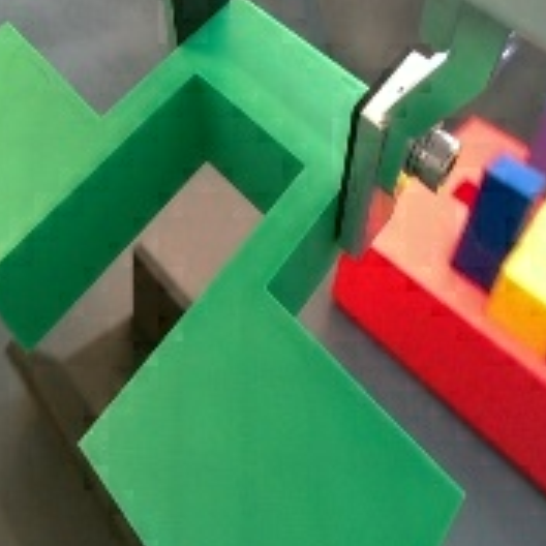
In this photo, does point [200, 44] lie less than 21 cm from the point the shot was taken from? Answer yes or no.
Yes.

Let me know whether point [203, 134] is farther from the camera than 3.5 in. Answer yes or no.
Yes.

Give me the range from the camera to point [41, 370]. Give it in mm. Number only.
251

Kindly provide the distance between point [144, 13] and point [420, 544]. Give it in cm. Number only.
47.5

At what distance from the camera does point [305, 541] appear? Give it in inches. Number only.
3.4

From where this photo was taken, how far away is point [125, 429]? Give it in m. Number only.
0.094

